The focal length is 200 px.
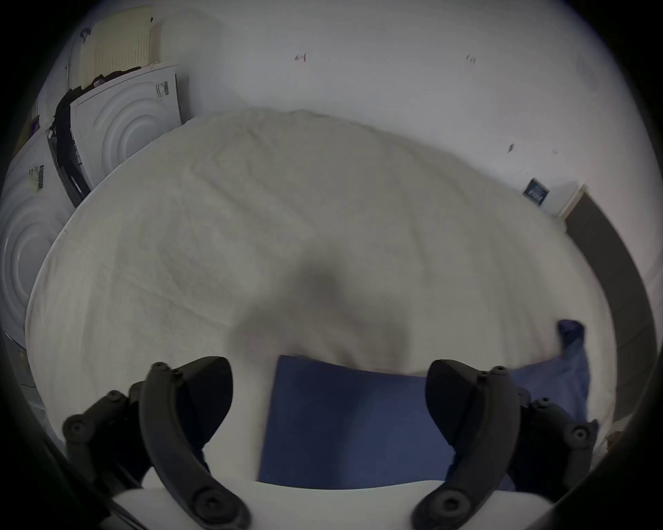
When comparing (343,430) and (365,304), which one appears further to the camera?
(365,304)

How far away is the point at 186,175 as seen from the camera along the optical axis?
26.7 cm

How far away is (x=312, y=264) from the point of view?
0.648 ft

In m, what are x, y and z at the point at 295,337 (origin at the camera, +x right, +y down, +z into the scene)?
(-0.030, 0.059, 0.154)

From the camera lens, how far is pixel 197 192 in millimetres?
241

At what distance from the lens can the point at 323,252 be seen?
0.683 ft

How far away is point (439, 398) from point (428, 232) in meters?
0.238

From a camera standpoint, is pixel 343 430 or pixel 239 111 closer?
pixel 343 430

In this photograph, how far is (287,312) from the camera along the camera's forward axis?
0.165 meters

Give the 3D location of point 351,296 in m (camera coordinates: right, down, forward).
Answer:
(0.018, 0.029, 0.183)

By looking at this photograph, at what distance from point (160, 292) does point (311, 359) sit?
16.8 cm

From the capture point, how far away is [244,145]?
0.355 metres

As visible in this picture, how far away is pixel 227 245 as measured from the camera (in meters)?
0.195

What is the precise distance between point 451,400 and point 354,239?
0.189 meters

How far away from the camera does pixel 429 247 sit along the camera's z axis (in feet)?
0.792

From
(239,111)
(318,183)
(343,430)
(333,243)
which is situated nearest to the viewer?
(343,430)

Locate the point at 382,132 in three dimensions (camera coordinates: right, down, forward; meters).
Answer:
(0.178, -0.475, 0.579)

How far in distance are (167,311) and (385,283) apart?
0.730 feet

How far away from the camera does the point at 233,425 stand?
0.105 meters

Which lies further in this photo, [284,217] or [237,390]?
[284,217]

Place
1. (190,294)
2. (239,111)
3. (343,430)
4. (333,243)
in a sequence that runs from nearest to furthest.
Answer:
1. (343,430)
2. (190,294)
3. (333,243)
4. (239,111)

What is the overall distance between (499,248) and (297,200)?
0.364 m

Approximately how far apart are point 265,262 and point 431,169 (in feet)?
1.538
